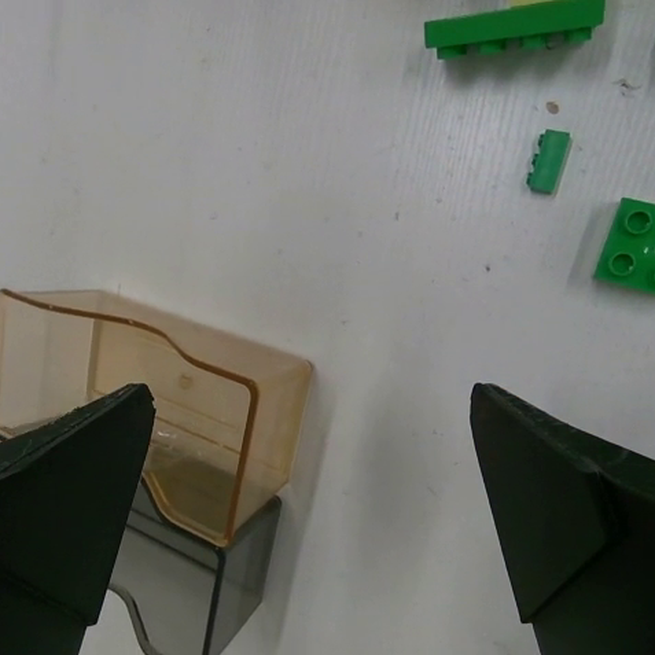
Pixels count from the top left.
**Question:** With respect to the gripper, is the grey container @ x=180, y=592 located on the left or on the right?
**Answer:** left

**Question:** With respect to the gripper, is the green square plate @ x=654, y=247 located on the left or on the right?
**Answer:** right

**Question:** With respect to the gripper, is the amber container @ x=190, y=405 located on the left or on the right?
**Answer:** left

**Question:** With respect to the gripper, is the small green brick @ x=547, y=161 located on the left or on the right?
**Answer:** right

**Question:** Forward distance along the gripper's axis, fingertips to the amber container @ x=190, y=405? In cm, please. Roughly is fine.
**Answer:** 9

